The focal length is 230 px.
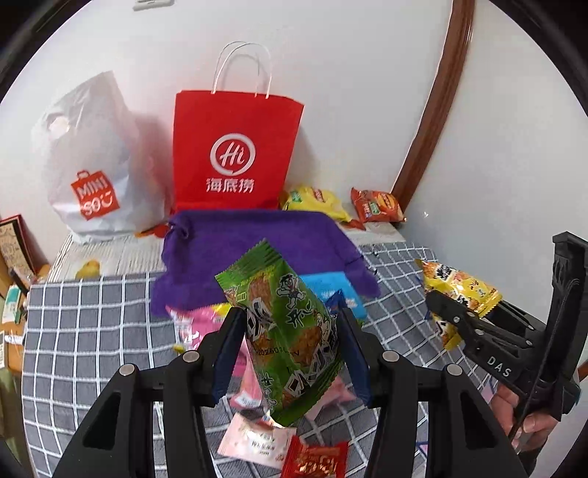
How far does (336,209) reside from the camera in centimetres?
56.6

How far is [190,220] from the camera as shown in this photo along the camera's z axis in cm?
42.2

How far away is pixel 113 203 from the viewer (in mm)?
303

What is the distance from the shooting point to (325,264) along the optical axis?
42.3 centimetres

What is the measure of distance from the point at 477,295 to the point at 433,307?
4.4 cm

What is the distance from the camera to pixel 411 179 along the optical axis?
65.5 cm

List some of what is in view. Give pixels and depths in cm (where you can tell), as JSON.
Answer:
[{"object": "small red packet", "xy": [316, 460]}, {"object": "purple towel", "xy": [245, 231], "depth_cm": 45.2}, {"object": "green packet", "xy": [290, 331], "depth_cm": 9.4}, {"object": "red paper bag", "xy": [235, 147], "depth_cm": 37.0}, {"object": "white plastic bag", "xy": [92, 166]}]

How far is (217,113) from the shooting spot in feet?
1.03

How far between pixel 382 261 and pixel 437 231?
0.30m

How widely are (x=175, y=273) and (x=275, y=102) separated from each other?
1.061 ft

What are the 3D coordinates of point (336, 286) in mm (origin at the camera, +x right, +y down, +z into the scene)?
(65, 44, 312)

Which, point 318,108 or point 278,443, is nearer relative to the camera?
point 278,443

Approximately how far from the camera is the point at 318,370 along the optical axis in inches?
3.74

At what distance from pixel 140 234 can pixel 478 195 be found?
2.759 ft

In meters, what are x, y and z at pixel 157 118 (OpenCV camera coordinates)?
(-0.276, -0.284, 0.346)

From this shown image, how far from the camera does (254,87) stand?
37.7 cm

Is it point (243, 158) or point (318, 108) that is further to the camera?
point (318, 108)

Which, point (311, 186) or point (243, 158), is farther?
point (311, 186)
